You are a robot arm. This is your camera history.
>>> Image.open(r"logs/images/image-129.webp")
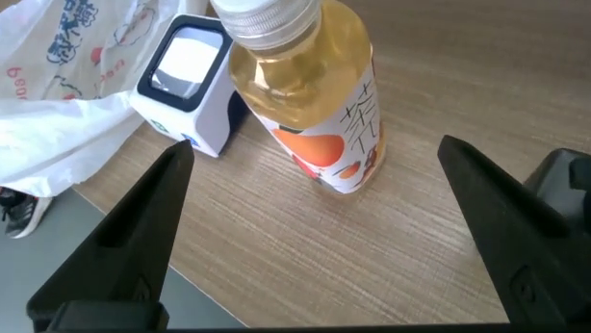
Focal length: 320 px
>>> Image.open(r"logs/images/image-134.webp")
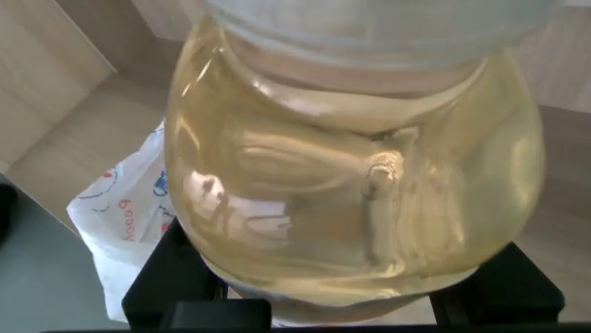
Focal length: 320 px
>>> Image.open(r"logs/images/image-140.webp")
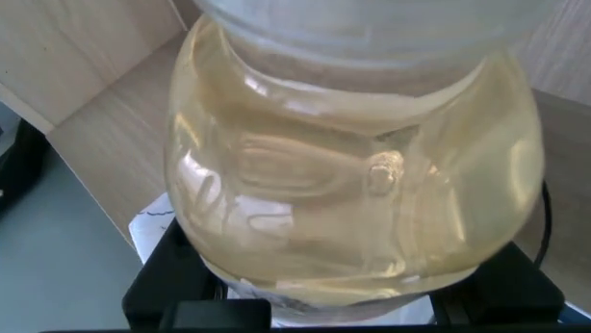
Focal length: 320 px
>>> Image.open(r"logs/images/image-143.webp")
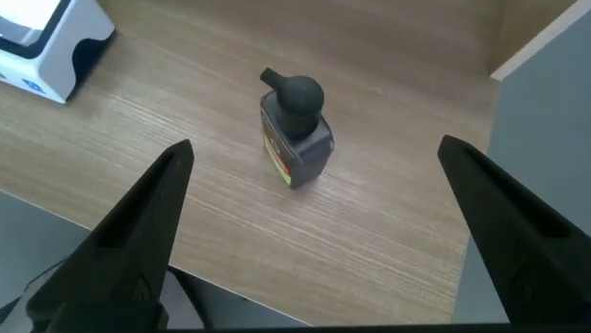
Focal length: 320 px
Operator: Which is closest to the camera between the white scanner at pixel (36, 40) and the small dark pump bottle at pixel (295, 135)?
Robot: The small dark pump bottle.
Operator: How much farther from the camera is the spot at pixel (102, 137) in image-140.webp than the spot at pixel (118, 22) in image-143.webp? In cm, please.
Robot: 14.7 cm.
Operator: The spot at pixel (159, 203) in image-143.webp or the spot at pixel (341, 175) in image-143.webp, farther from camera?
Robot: The spot at pixel (341, 175) in image-143.webp.
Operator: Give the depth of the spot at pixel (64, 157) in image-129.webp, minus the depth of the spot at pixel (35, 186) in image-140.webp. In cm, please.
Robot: -116.6 cm.
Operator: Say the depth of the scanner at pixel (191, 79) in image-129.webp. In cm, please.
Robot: ~27.9 cm.
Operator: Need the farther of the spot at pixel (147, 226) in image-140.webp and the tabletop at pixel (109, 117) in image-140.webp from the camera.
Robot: The tabletop at pixel (109, 117) in image-140.webp.
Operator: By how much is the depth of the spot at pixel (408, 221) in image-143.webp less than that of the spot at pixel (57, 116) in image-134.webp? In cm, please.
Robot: 38.2 cm.
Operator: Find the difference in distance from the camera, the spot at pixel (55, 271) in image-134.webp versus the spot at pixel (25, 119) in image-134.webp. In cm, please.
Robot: ~70.2 cm.
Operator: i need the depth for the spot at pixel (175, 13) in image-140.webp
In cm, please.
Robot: ~61.5 cm.
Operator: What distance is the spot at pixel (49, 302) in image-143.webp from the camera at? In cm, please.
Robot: ~6.0 cm.
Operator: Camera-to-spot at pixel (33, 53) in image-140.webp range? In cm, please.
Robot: ~49.7 cm.
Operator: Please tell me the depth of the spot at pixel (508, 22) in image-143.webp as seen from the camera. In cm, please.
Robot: ~37.3 cm.
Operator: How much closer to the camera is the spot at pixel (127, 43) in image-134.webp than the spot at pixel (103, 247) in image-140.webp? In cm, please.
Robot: 48.5 cm.
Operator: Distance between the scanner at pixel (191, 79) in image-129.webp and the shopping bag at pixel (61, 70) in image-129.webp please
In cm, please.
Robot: ~26.7 cm.
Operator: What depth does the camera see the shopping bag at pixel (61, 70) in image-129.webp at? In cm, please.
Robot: ~41.5 cm.
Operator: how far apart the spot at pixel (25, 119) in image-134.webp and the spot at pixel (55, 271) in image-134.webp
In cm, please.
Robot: ~102.6 cm.
